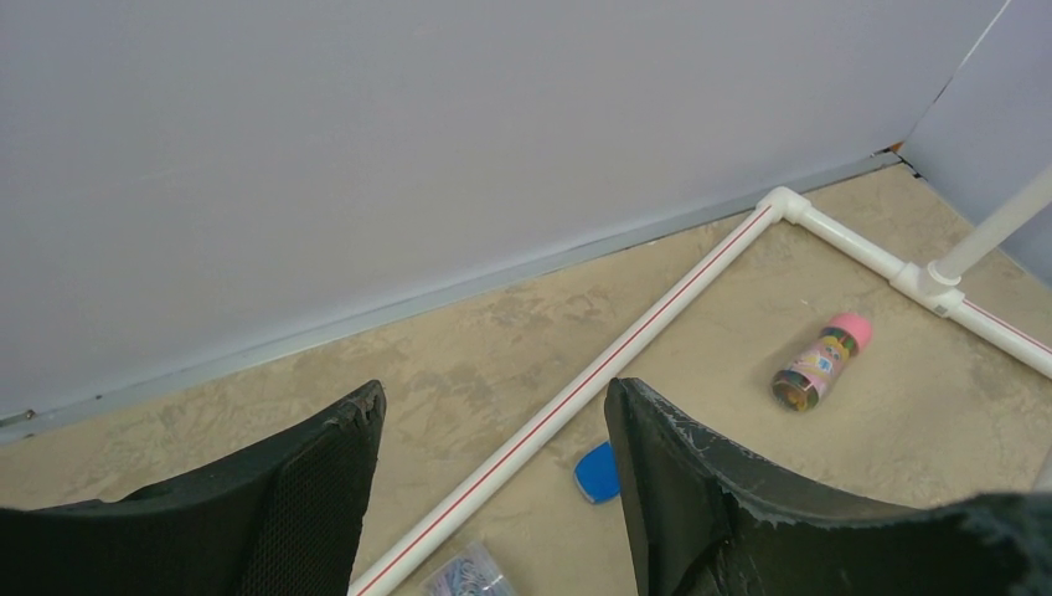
Is the pink cylinder narrow enough to fit between fingers that open to 8.3 centimetres? True or false?
true
So in this shot, is the pink cylinder right or left of the blue cap at [598, 472]?
right
Against the pink cylinder, is the blue cap at [598, 472] down or up in the picture?
down
